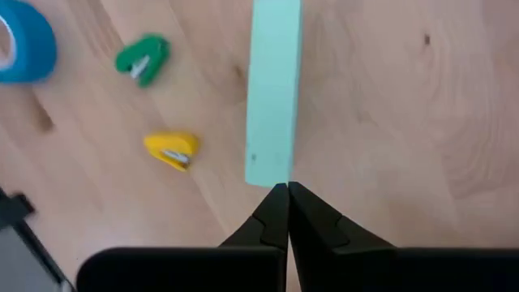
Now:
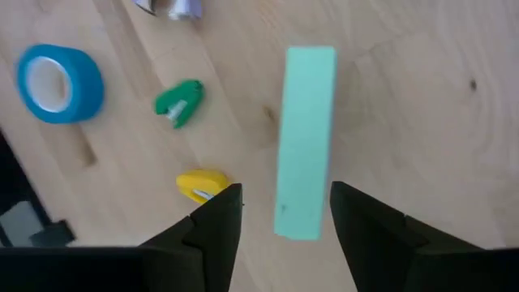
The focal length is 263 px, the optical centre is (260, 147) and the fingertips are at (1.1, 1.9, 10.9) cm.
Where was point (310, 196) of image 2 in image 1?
[278, 145]
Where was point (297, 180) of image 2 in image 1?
[266, 129]
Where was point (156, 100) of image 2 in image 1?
[116, 57]
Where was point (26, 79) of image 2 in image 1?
out of view
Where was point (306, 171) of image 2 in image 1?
[274, 121]
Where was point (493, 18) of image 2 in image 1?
out of view
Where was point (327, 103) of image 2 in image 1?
[294, 53]
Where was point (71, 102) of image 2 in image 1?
[16, 60]
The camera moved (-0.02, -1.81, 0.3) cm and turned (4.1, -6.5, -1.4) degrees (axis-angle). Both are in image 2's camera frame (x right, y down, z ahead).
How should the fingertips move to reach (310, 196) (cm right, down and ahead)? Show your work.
Same point in image 1: (278, 145)
Lens distortion: small
With the camera's turn undone = (278, 145) rotated by (-4.1, 6.5, 1.4) degrees = (308, 165)
Parallax in y = 165 - 196 = -31 px
Pixels from centre = 165 - 147 = 18 px
Depth = (focal length * move down - pixels from centre * move ahead) / parallax = (263 * (-1.81) - 18 * 0.3) / (-31) = (-476.03 - 5.4) / (-31) = -481.43 / (-31) = 15.5 cm
Right of the camera = (x - centre x) * depth / focal length = (310 - 260) * 15.5 / 263 = 2.9 cm
Down from the camera = (y - centre y) * depth / focal length = (196 - 147) * 15.5 / 263 = 2.9 cm
Offset = (right, down, depth) - fingertips = (2.9, 2.9, 15.5) - (1.1, 1.9, 10.9) = (1.8, 1.0, 4.6) cm
Between the fingers? no
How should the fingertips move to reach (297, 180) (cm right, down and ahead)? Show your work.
Same point in image 1: (266, 129)
Lens distortion: small
With the camera's turn undone = (266, 129) rotated by (-4.1, 6.5, 1.4) degrees = (296, 148)
Parallax in y = 148 - 180 = -32 px
Pixels from centre = 148 - 147 = 1 px
Depth = (focal length * move down - pixels from centre * move ahead) / parallax = (263 * (-1.81) - 1 * 0.3) / (-32) = (-476.03 - 0.3) / (-32) = -476.33 / (-32) = 14.9 cm
Right of the camera = (x - centre x) * depth / focal length = (297 - 260) * 14.9 / 263 = 2.1 cm
Down from the camera = (y - centre y) * depth / focal length = (180 - 147) * 14.9 / 263 = 1.9 cm
Offset = (right, down, depth) - fingertips = (2.1, 1.9, 14.9) - (1.1, 1.9, 10.9) = (1.0, 0.0, 4.0) cm
Between the fingers? no
